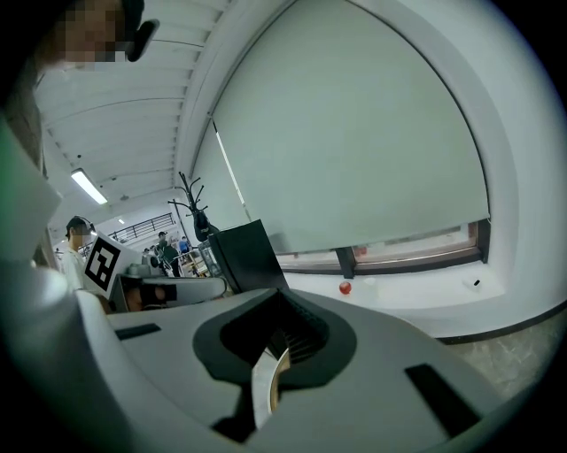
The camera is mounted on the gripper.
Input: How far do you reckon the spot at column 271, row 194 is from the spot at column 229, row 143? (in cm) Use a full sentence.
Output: The straight-line distance between the spot at column 271, row 194 and the spot at column 229, row 143 is 78.6 cm.
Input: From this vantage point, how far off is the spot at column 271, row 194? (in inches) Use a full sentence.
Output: The distance from the camera to the spot at column 271, row 194 is 43.1 in.
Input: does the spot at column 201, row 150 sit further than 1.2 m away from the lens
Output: Yes.
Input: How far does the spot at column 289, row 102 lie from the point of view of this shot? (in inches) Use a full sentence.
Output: The depth of the spot at column 289, row 102 is 27.3 in.
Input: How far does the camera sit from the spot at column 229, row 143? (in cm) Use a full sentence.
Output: The spot at column 229, row 143 sits 125.0 cm from the camera.
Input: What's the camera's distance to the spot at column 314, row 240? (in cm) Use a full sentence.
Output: In camera coordinates, the spot at column 314, row 240 has a depth of 95.6 cm.
